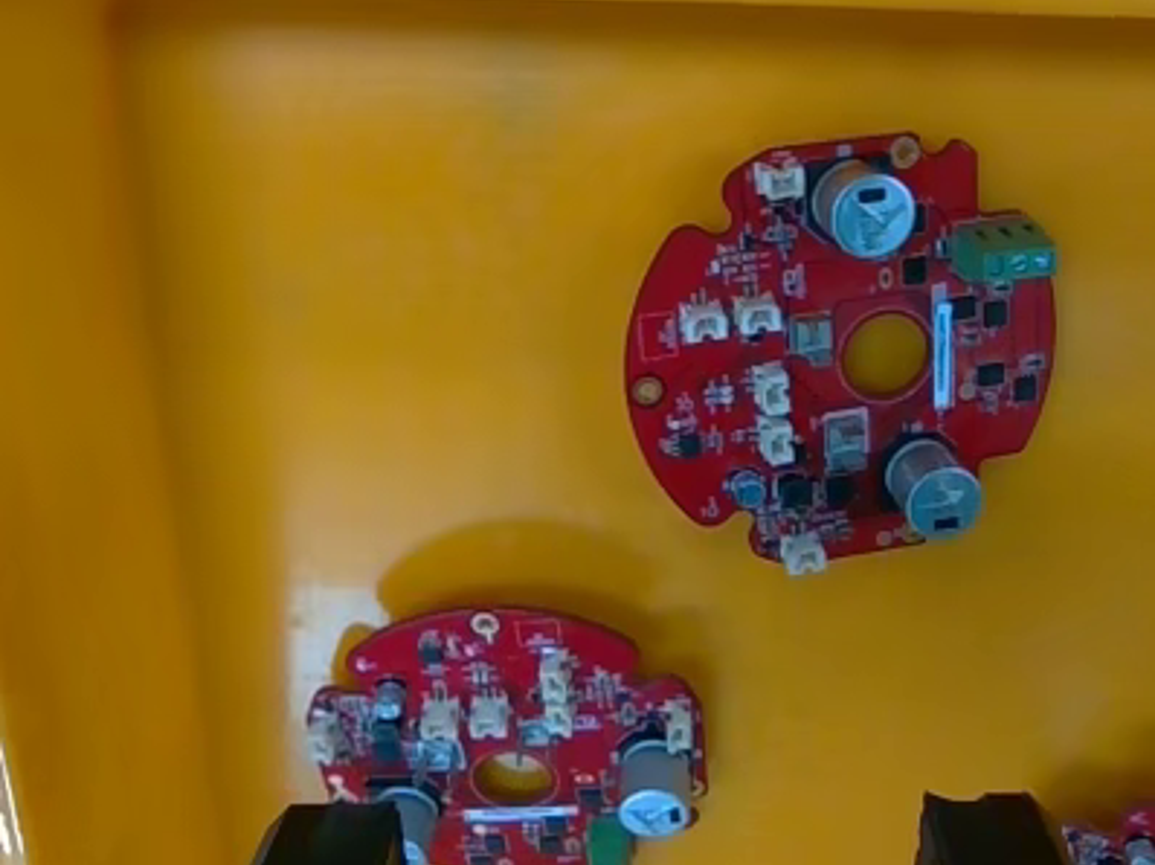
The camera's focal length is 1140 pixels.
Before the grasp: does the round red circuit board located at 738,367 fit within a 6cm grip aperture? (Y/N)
N.

